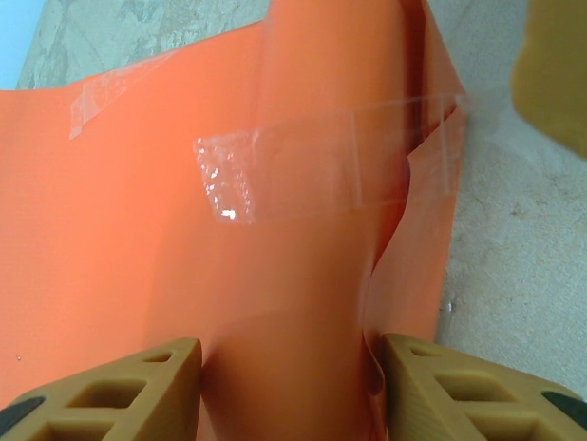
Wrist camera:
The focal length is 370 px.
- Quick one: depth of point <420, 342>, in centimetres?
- It's roughly 8.4 centimetres from the lens.
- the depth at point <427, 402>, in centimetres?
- That's 6.3 centimetres.
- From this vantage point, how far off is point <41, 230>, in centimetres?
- That's 14.6 centimetres.
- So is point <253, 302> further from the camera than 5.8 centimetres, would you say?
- yes
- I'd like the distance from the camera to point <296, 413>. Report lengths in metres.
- About 0.075 metres.
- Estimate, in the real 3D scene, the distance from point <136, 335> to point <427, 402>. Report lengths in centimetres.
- Straight line: 8.5 centimetres.
